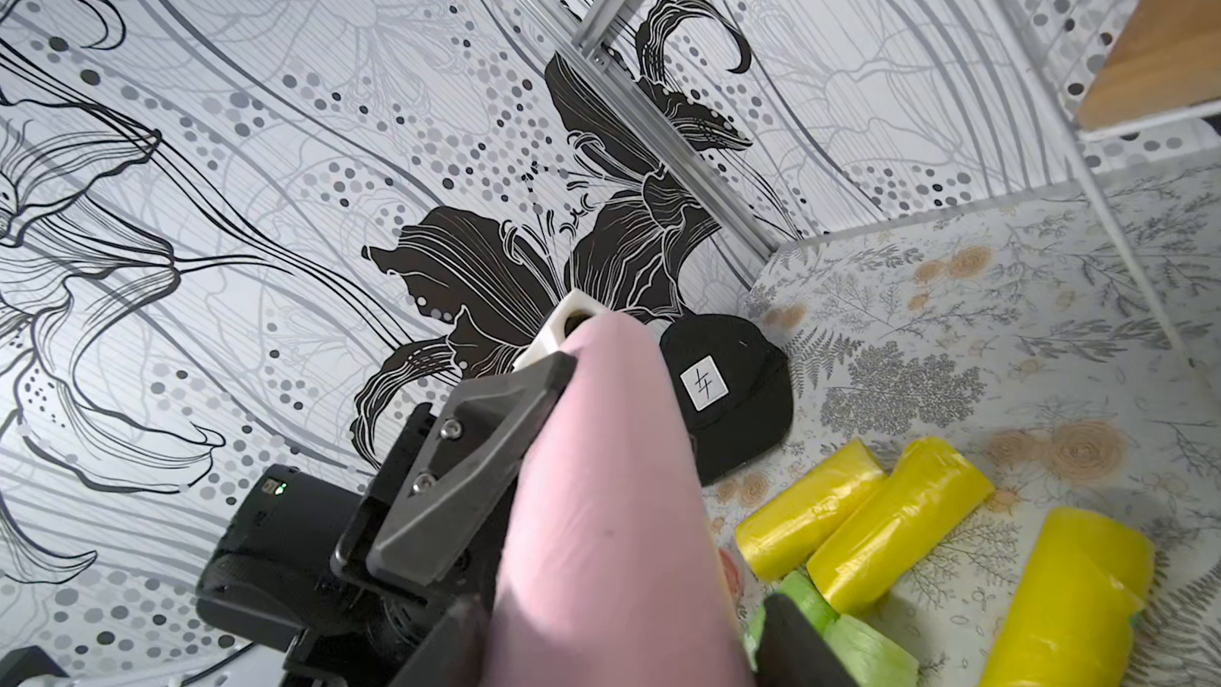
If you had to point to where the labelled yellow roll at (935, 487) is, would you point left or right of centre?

Right

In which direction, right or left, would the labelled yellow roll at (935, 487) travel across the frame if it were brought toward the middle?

Left

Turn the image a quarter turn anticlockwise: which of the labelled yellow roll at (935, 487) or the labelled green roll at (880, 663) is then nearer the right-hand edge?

The labelled green roll

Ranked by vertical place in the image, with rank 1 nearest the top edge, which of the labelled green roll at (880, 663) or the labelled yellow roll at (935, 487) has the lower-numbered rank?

The labelled yellow roll

